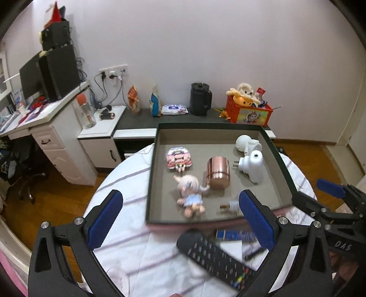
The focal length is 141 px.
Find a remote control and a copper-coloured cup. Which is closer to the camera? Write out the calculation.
Remote control: pixel (213, 258), depth ≈ 15.5 cm
Copper-coloured cup: pixel (217, 171), depth ≈ 25.1 cm
Compare the depths: 15.5 < 25.1
Answer: remote control
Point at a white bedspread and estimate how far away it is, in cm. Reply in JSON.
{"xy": [128, 182], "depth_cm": 27.8}
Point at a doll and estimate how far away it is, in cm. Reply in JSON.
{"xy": [191, 197], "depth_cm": 23.0}
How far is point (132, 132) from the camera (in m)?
0.89
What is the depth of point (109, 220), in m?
0.08
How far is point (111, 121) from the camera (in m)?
0.92
